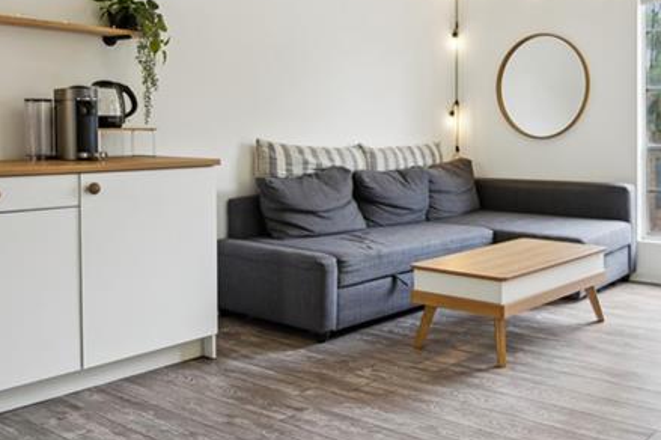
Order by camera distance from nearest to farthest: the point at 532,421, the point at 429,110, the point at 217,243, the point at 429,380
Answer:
the point at 532,421 < the point at 429,380 < the point at 217,243 < the point at 429,110

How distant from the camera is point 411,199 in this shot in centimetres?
525

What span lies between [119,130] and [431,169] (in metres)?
2.44

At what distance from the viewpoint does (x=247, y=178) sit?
16.1 ft

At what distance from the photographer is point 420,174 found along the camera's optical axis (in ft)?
17.9

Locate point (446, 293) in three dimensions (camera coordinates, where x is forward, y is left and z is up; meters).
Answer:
(3.78, -0.59, -0.36)

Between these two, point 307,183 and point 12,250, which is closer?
point 12,250

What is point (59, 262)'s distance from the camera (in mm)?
3354

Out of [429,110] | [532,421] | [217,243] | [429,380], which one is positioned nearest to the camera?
[532,421]

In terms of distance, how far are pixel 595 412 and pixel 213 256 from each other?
196cm

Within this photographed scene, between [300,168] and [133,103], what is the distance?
1193mm

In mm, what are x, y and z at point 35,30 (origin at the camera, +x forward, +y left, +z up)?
(3905, 1389, 926)

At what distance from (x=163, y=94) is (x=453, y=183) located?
2.27 meters

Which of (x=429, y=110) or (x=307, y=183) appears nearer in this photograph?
(x=307, y=183)

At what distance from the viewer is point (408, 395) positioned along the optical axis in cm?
324

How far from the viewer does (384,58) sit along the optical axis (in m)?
5.72

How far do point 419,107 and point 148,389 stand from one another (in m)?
3.36

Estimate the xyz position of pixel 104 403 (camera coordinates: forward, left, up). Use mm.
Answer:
(3396, 888, -731)

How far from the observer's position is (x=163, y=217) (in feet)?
12.1

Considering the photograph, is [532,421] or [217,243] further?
[217,243]

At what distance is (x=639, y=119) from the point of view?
17.1 feet

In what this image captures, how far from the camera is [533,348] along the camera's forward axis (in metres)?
3.79

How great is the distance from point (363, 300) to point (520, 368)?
101cm
